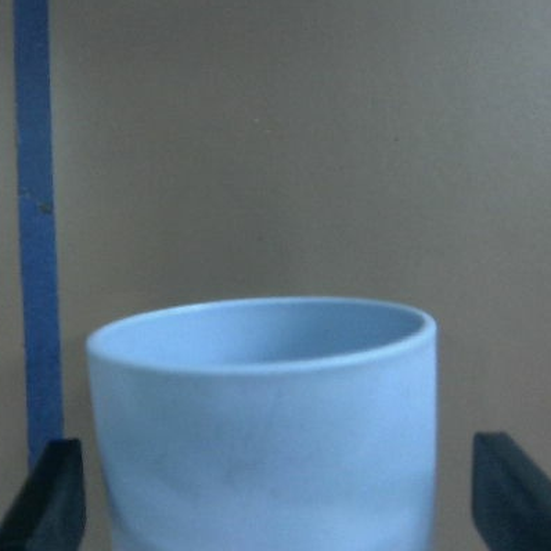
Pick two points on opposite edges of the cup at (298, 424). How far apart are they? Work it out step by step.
Real span: about 8.6 cm
Endpoints: (96, 424), (435, 424)
Span in the image = 435 - 96 = 339 px
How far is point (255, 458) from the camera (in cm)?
13.3
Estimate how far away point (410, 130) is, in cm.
19.2
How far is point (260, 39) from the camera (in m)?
0.188
